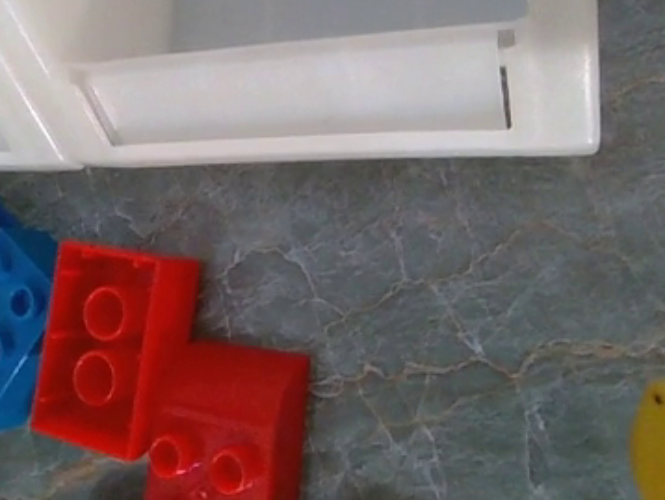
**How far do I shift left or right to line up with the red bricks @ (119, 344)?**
1.4 inches left

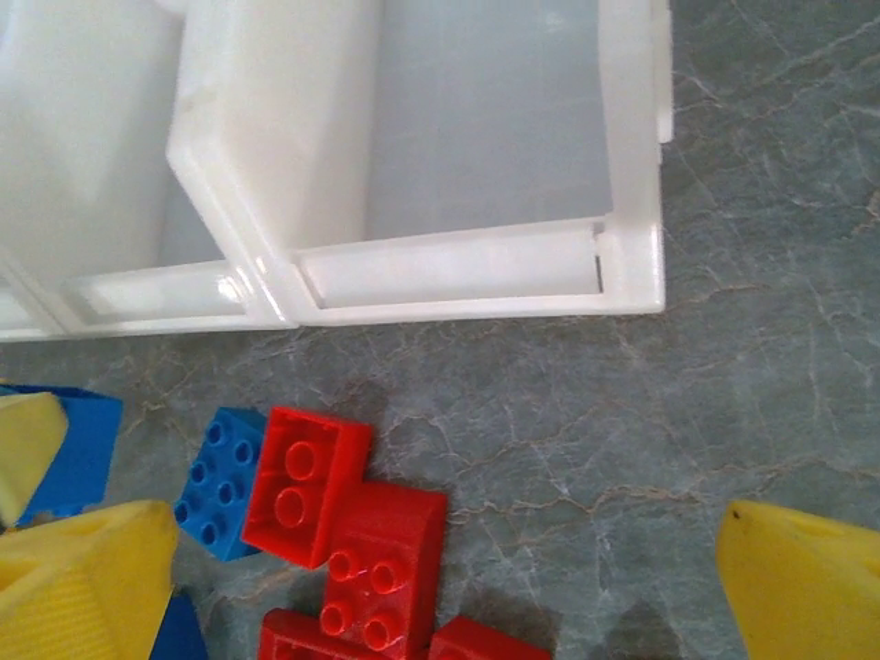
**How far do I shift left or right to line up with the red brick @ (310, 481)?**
1.8 inches left

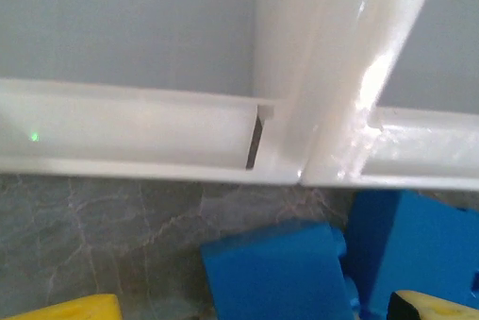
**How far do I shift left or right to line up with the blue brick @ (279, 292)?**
0.3 inches right

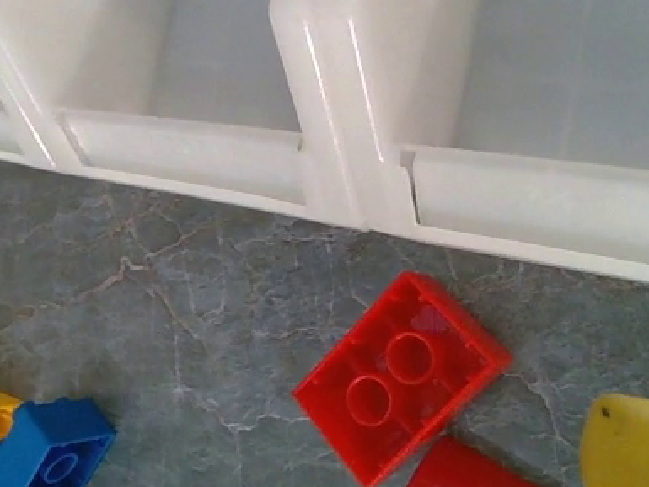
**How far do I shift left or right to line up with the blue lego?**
2.7 inches left

